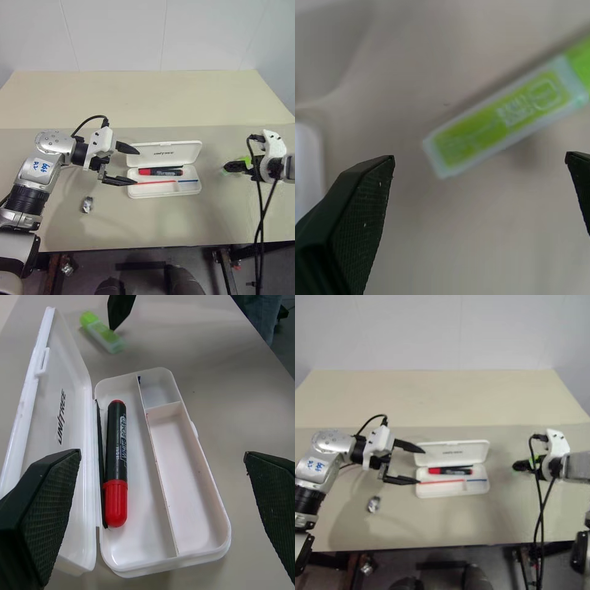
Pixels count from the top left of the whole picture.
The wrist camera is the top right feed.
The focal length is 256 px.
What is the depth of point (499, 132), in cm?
10.6
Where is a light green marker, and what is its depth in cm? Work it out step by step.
Pixel: (542, 106)
Edges: (529, 72), (555, 119)
Size in pixels = √((555 − 529)² + (119 − 72)²) = 54 px
Real size ≈ 2.3 cm
Depth = focal length × real size / size in pixels = 256 × 2.3 / 54 = 10.9 cm
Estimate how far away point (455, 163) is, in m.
0.109
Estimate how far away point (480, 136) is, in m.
0.107
